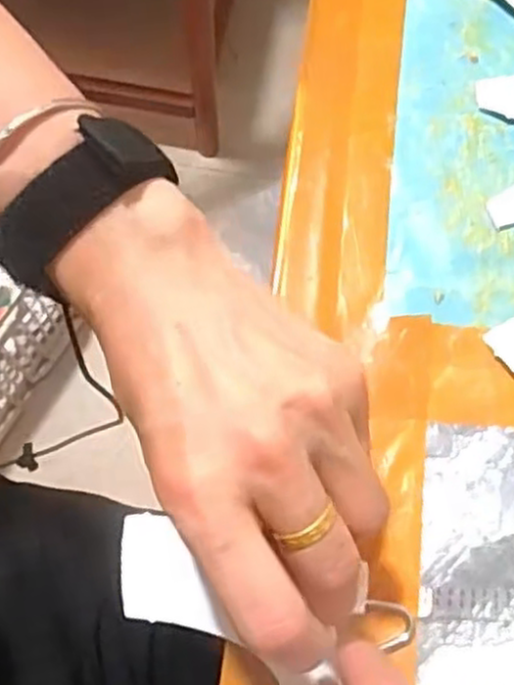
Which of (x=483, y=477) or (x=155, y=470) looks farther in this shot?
(x=483, y=477)

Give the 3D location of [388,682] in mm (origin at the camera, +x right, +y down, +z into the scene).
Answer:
(38, 99, 212)

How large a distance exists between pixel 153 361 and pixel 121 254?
0.038 meters

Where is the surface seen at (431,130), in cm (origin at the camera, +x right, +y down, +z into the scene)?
(7.8, -9.4, 33.2)

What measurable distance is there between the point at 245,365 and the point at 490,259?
145 mm

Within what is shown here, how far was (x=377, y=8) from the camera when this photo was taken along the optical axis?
13.86 inches

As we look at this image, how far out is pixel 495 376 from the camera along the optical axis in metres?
0.292

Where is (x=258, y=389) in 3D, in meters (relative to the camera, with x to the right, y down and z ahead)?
(0.001, 0.014, 0.210)

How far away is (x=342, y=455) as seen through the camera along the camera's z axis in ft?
0.705

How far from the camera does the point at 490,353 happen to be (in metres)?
0.295

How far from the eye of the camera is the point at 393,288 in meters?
0.306

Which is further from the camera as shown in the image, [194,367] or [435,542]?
[435,542]

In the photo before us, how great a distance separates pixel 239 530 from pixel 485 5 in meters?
0.282

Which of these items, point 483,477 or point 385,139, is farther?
point 385,139

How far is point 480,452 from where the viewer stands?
28.4cm

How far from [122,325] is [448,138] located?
179 mm

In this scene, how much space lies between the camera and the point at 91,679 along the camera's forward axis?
1.347 feet

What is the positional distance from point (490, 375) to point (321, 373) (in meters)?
0.107

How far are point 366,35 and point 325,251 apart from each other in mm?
109

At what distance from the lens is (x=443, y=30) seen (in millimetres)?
349

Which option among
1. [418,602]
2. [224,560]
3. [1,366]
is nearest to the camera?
[224,560]

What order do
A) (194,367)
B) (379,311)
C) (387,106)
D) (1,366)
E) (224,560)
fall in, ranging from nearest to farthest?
(224,560), (194,367), (379,311), (387,106), (1,366)

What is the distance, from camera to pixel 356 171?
327mm
